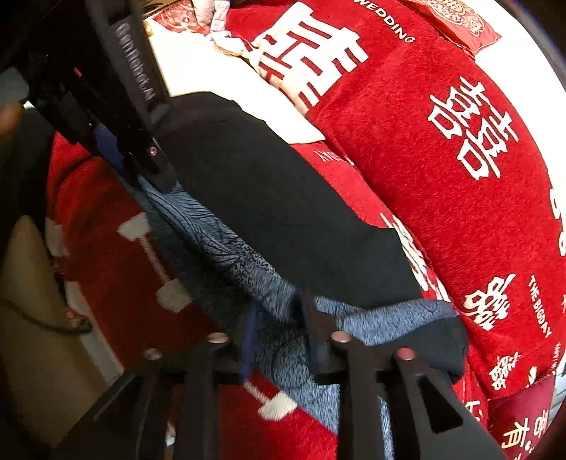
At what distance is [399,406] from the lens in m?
0.05

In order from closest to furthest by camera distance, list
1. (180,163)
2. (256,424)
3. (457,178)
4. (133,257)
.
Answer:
(256,424)
(133,257)
(180,163)
(457,178)

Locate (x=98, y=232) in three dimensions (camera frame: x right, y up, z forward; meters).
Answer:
(-0.141, 0.007, 0.128)

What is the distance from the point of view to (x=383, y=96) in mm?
382

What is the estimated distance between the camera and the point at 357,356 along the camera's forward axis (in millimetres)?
65

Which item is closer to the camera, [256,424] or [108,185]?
[256,424]

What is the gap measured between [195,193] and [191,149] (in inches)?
1.77

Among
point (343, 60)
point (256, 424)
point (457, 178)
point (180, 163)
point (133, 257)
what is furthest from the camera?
point (343, 60)

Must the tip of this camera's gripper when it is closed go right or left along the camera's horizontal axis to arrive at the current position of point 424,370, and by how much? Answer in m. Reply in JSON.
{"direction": "right", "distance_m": 0.050}

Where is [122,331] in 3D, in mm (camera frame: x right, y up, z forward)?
(-102, -59, 108)

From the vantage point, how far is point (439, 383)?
0.151 ft

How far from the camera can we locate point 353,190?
14.20 inches

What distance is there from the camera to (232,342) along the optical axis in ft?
0.26

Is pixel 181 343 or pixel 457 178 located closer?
pixel 181 343

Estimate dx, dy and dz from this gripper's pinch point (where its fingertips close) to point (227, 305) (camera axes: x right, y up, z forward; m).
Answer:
(-0.033, -0.005, 0.005)

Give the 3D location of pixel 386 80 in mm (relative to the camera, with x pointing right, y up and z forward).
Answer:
(265, 392, 371)

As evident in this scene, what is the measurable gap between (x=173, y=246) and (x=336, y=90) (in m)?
0.53

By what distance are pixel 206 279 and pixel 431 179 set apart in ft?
1.56

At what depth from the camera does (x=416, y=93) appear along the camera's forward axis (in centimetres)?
35.2

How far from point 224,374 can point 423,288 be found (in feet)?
1.24

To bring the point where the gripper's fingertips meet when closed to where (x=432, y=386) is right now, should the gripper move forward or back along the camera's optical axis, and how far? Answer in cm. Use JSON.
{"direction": "back", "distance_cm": 8.3}

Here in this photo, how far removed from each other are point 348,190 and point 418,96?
1.115 feet

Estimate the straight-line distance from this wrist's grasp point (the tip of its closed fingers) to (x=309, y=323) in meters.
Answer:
0.04

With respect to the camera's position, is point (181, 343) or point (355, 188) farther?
point (355, 188)

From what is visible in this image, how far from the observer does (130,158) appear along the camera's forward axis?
104 mm

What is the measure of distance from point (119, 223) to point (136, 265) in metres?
0.04

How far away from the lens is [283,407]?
0.12 metres
